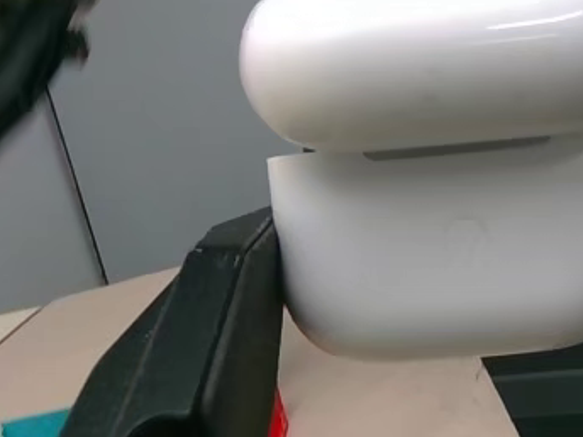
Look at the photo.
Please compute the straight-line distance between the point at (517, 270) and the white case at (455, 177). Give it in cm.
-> 1.5 centimeters
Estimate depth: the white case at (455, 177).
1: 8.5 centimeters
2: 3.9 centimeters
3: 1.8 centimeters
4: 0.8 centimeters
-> 1: 8.5 centimeters
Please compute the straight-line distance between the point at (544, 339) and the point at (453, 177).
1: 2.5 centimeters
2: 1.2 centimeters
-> 1: 2.5 centimeters
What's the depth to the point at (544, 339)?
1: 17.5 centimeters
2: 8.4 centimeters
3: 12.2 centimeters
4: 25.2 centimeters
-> 2: 8.4 centimeters
